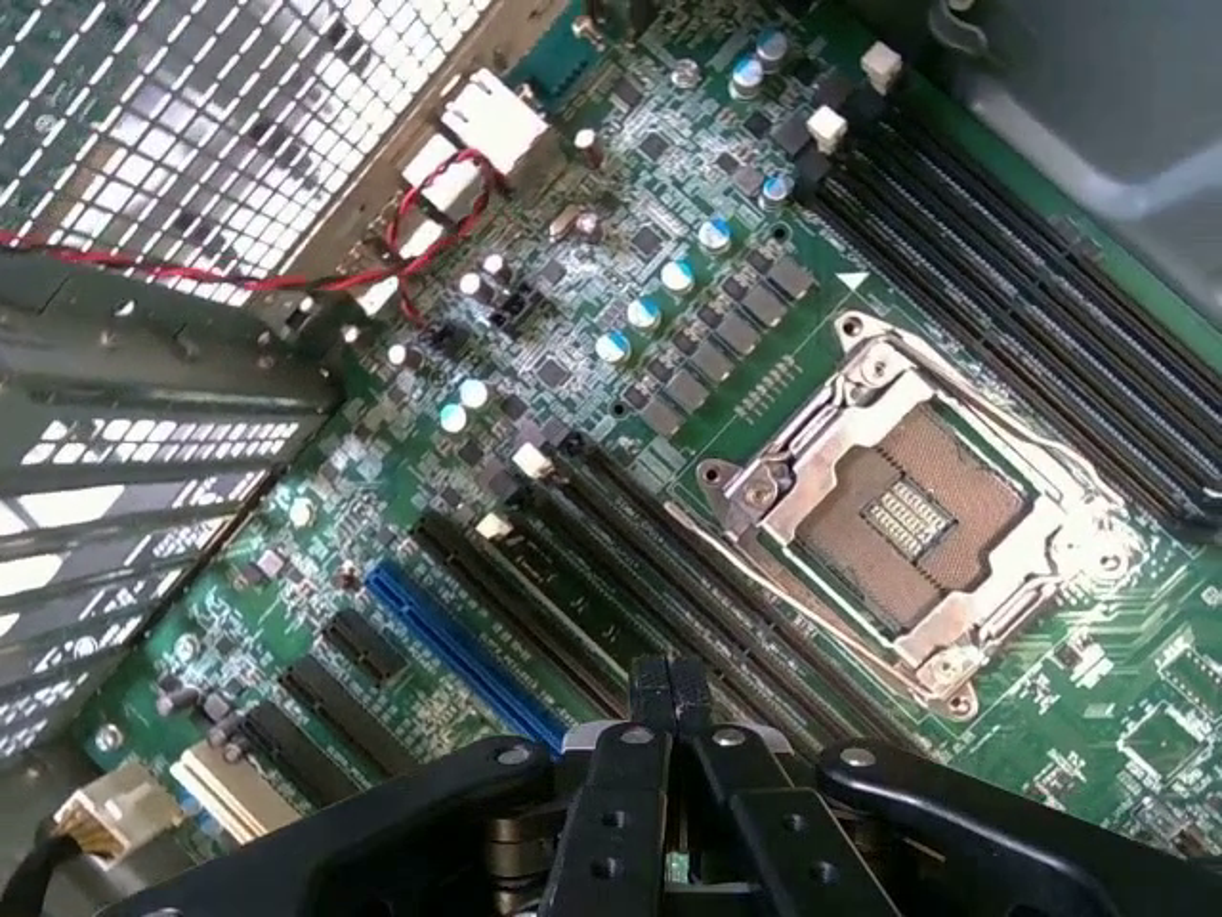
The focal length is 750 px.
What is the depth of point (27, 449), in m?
0.132
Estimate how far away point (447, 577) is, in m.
0.224
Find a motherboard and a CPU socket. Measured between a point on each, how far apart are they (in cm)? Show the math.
Motherboard: at (778, 390), depth ≈ 21.0 cm
CPU socket: at (905, 507), depth ≈ 20.6 cm
Difference across the image ≈ 4.7 cm
Depth difference = 21.0 - 20.6 = 0.4 cm
Straight-line distance = √(difference across the image² + depth difference²) = √(4.7² + 0.4²) = 4.7 cm
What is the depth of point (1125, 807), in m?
0.203
